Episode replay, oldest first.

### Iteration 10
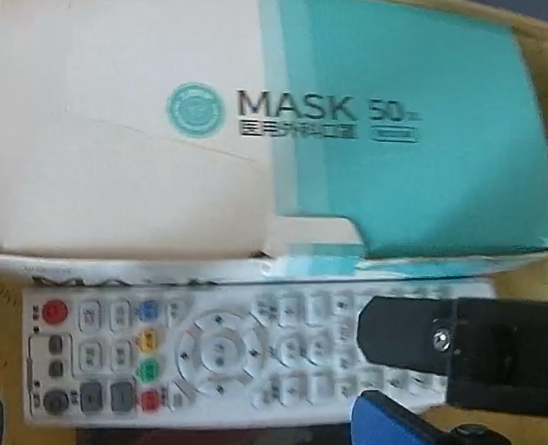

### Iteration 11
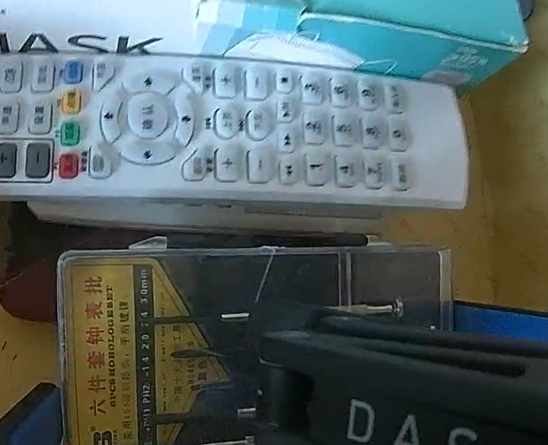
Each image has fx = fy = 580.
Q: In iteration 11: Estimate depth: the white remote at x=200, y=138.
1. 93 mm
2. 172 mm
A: 2. 172 mm
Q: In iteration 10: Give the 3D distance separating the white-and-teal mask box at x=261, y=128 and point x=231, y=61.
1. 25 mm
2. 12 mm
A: 1. 25 mm
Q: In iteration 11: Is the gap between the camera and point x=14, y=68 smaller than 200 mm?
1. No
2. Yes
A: 2. Yes
